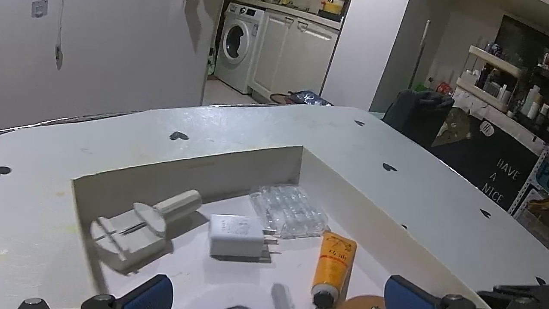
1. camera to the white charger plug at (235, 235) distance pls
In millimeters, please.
272
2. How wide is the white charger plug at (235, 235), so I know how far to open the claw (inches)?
1.5
